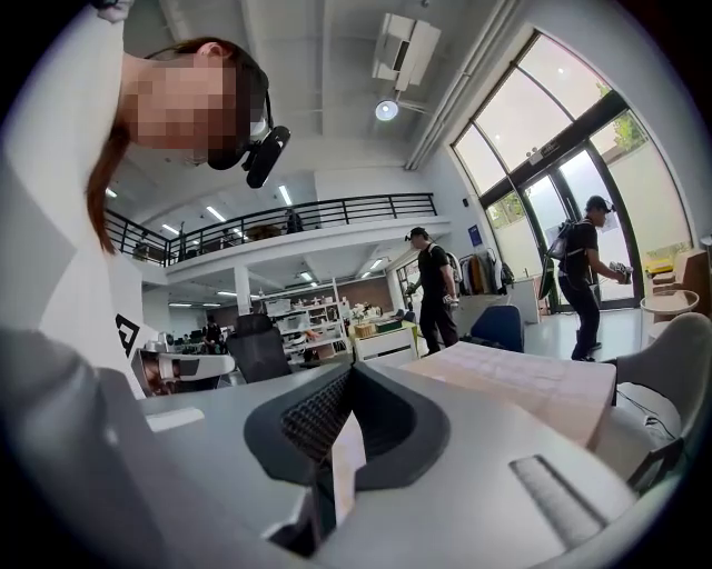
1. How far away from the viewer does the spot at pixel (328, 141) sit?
13.9 feet
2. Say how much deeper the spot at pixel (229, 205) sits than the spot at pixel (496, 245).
6.6 feet
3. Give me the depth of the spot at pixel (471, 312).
8.8 feet
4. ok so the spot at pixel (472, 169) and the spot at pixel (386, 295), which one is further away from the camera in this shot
the spot at pixel (386, 295)
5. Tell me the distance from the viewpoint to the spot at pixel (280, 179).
15.0 feet
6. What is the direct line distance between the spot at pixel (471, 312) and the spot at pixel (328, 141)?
19.3 feet
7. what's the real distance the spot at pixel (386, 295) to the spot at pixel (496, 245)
17.0 feet
